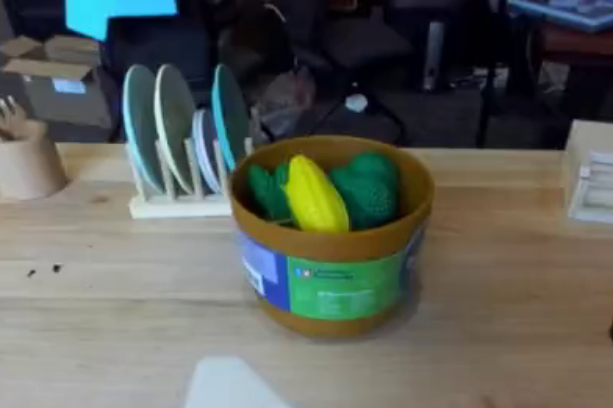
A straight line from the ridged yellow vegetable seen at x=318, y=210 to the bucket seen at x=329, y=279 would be 5 cm long.
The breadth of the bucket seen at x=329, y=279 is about 12 cm.
